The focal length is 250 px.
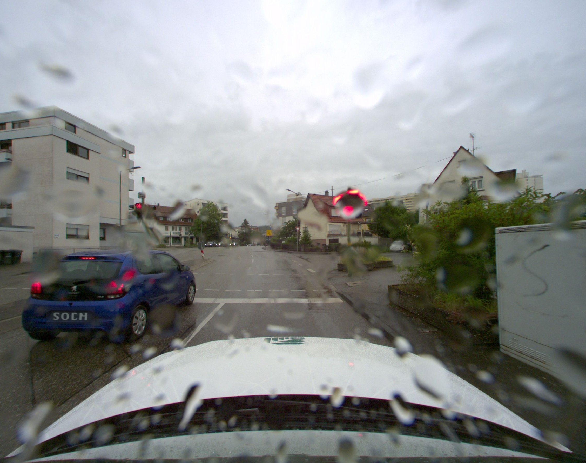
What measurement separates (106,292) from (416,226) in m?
5.19

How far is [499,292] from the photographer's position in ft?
10.4

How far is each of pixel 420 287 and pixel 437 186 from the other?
91.2ft

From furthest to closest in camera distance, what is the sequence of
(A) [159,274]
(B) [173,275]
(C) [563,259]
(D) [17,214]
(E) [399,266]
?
(D) [17,214] > (E) [399,266] > (B) [173,275] > (A) [159,274] > (C) [563,259]

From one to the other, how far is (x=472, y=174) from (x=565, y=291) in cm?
2929

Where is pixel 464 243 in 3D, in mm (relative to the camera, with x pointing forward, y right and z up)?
(4078, 2677, -201)

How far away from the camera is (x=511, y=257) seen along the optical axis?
119 inches

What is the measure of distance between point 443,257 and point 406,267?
1.65 metres

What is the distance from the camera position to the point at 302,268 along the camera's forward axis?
14.1 metres

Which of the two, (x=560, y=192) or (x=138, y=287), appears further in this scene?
(x=560, y=192)

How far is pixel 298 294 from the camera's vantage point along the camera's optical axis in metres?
7.25

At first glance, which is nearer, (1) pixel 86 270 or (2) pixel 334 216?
(1) pixel 86 270

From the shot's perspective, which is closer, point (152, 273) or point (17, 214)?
point (152, 273)

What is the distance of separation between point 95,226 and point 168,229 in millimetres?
50323

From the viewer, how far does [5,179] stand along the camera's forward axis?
2568cm

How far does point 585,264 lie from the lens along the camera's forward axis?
2336 mm

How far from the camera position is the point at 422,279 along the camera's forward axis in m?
4.83

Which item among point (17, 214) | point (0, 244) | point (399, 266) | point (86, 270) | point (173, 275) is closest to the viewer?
point (86, 270)

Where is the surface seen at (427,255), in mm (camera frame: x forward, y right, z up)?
(4495, 2325, -423)

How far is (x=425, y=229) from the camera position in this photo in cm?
457

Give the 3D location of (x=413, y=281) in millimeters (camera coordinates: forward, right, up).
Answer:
(5030, 2358, -979)

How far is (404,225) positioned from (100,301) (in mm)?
5541

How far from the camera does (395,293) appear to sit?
17.5 feet
